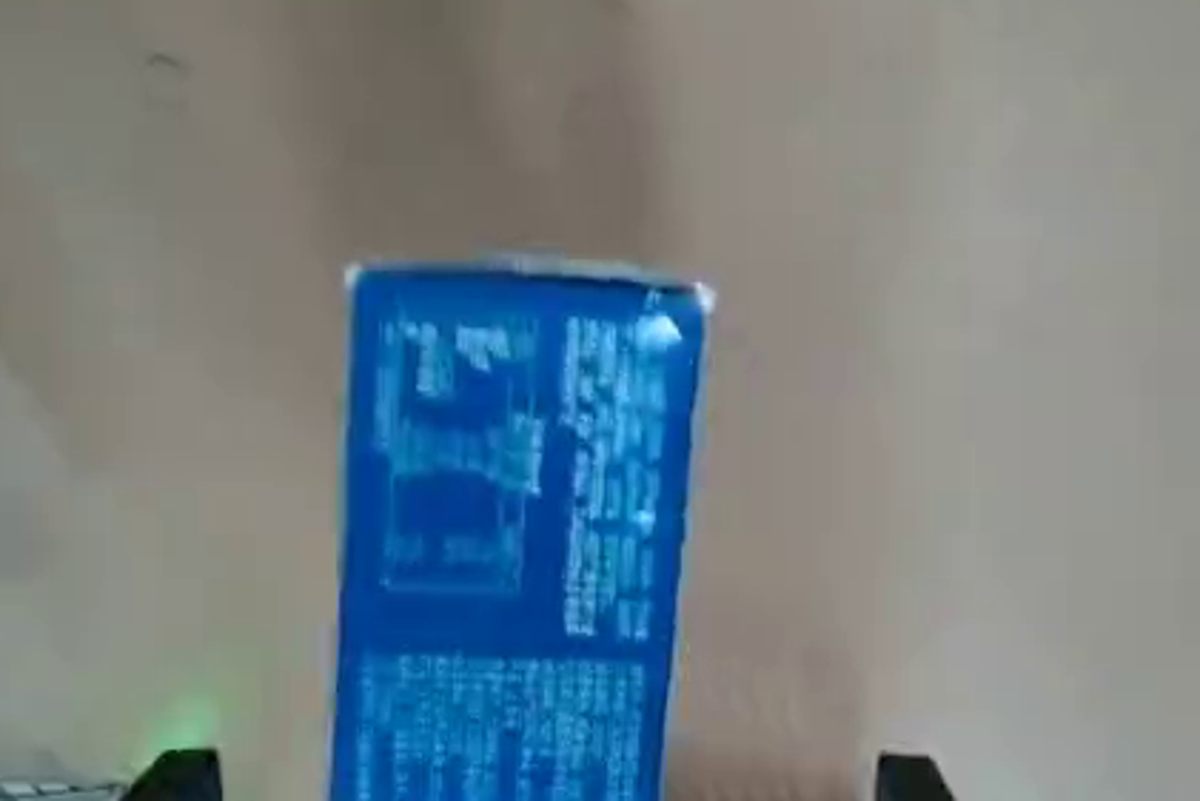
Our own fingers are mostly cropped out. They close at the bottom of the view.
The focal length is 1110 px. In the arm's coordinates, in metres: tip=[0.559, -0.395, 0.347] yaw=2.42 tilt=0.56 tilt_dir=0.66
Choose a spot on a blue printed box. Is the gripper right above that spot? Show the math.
Blue printed box: at (517, 440)
Spot straight below the gripper: (608, 503)
Error right in the image ≈ -0.017 m
Error up in the image ≈ 0.010 m
Image right, in the arm's axes = (cos(yaw), sin(yaw)) = (cos(2.42), sin(2.42)) = (-0.751, 0.661)
Image up, in the arm's axes = (-sin(yaw), cos(yaw)) = (-0.661, -0.751)
Move = error right × image right + error up × image up = -0.017 × (-0.751, 0.661) + 0.010 × (-0.661, -0.751) = (0.006, -0.019) m
Target = tip + move = (0.559, -0.395) + (0.006, -0.019) = (0.565, -0.414) m
Distance to move = √(0.006² + (-0.019)²) = 0.01992 m
Lined up (within 0.02 m)? 0.01992 < 0.02, so yes
